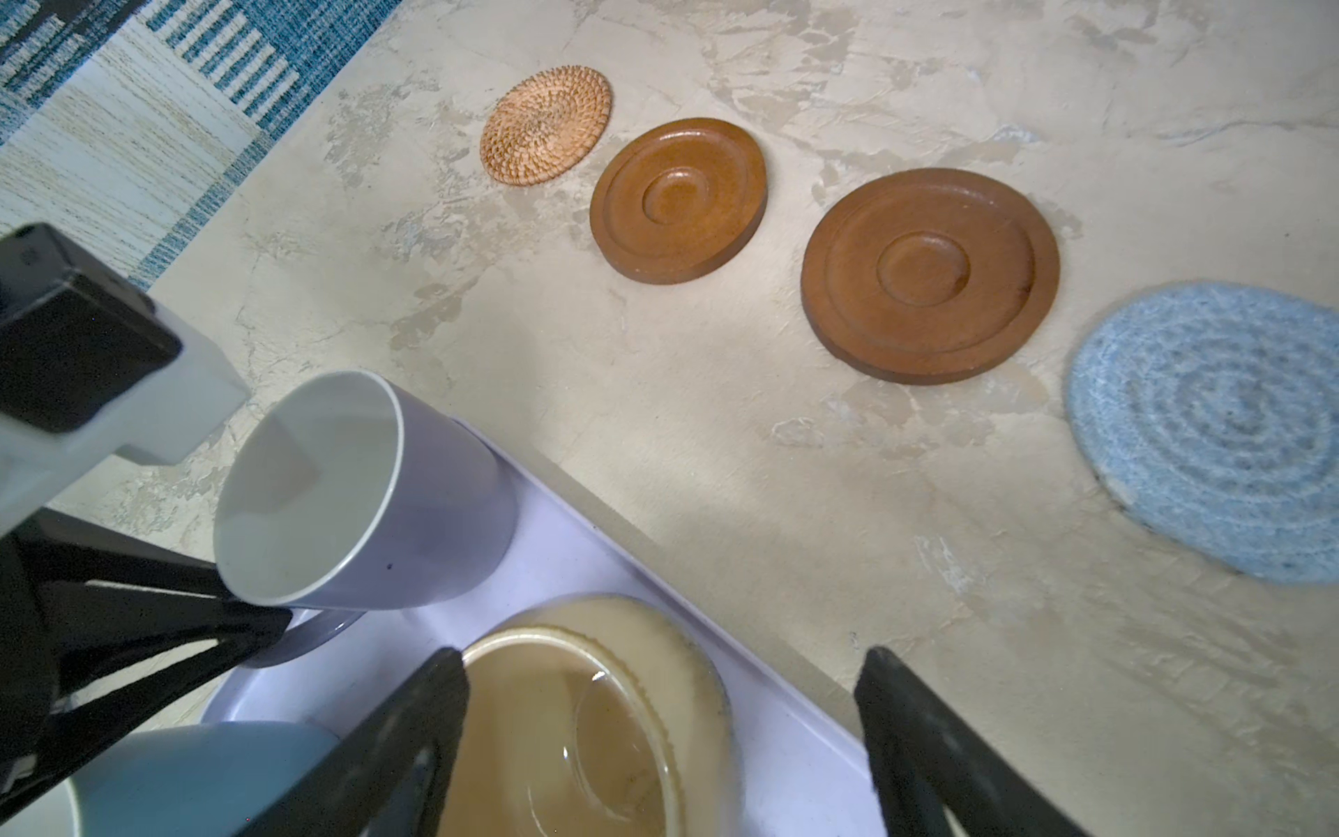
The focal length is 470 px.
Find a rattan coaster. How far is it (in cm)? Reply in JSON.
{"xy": [551, 117], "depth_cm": 35.1}
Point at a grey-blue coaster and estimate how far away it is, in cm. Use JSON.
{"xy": [1201, 388], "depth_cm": 18.2}
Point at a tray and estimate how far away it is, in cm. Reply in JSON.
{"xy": [802, 759], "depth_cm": 18.1}
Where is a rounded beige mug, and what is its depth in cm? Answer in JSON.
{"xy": [597, 742], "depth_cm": 19.6}
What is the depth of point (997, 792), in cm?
6.1
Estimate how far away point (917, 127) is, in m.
0.27
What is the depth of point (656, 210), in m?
0.29
